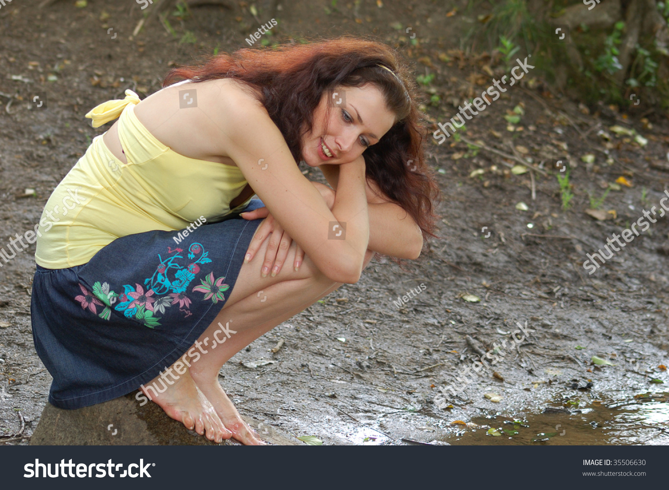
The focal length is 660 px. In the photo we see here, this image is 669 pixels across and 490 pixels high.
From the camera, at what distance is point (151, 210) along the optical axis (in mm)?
2131

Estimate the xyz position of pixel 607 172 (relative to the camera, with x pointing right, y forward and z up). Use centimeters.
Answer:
(225, 547, 60)

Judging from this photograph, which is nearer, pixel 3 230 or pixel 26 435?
pixel 26 435

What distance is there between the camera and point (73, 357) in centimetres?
210

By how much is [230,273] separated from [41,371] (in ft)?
3.95

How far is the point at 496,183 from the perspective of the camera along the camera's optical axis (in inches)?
200

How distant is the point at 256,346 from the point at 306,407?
1.79 feet

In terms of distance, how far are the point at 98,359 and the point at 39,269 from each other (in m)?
0.35

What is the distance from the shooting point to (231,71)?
84.7 inches

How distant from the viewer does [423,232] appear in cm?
251

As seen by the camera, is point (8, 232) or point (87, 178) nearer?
point (87, 178)

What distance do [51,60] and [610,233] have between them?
459 cm

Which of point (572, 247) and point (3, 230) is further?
point (572, 247)

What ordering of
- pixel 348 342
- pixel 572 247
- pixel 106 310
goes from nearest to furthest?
1. pixel 106 310
2. pixel 348 342
3. pixel 572 247

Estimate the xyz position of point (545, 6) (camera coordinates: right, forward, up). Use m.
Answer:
(1.99, 6.25, 2.25)

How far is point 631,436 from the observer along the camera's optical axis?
8.79 feet

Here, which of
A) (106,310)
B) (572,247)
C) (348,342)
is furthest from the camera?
(572,247)

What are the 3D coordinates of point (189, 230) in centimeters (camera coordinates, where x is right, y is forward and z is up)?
(-47, 213, 5)

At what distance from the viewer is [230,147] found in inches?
80.1

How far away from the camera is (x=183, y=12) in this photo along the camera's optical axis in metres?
5.95

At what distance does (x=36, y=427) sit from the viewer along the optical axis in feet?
7.32

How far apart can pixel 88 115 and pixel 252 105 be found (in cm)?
68

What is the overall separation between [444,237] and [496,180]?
0.92m
